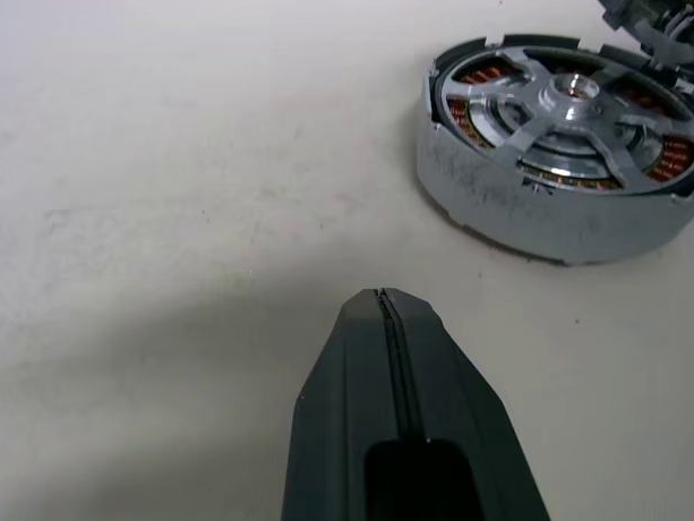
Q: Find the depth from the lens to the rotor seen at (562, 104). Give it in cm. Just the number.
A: 13.8
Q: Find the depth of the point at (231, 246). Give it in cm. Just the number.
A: 13.2
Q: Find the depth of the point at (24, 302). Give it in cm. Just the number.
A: 11.8
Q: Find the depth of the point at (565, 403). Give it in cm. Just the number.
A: 10.2
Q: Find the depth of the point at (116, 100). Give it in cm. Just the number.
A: 18.1
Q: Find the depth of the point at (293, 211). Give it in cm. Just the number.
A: 14.2
